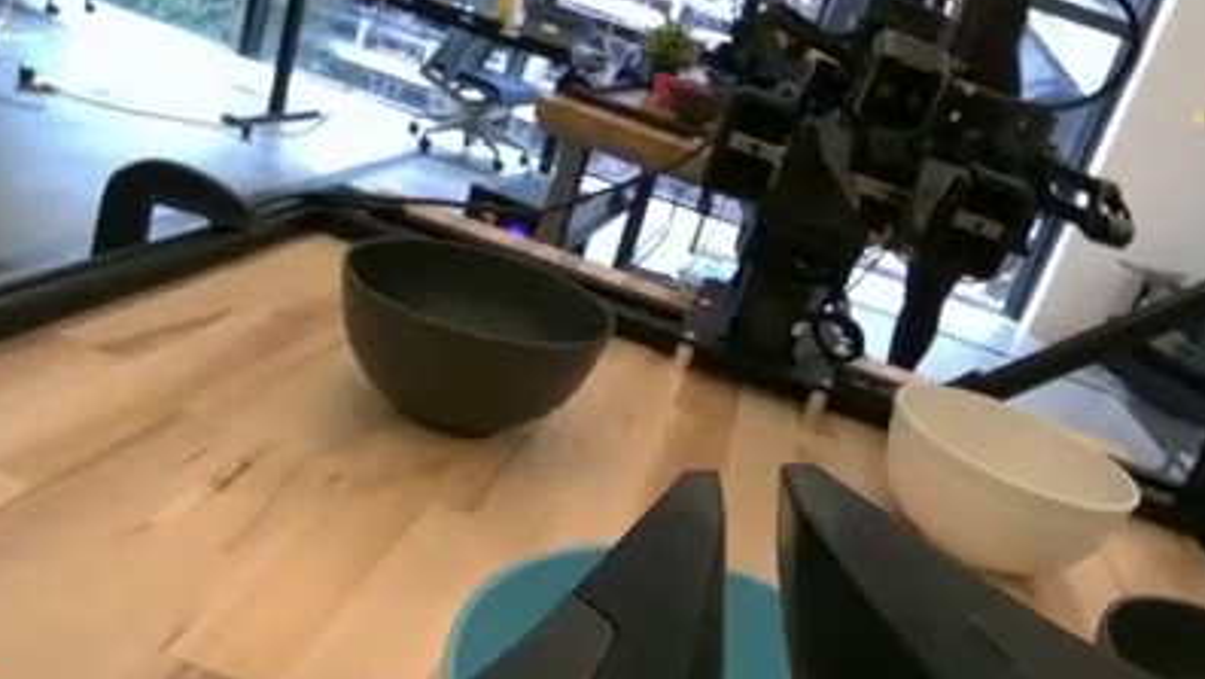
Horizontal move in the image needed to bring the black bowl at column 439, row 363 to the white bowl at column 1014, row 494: right.
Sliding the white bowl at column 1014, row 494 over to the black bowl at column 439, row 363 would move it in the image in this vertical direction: up.
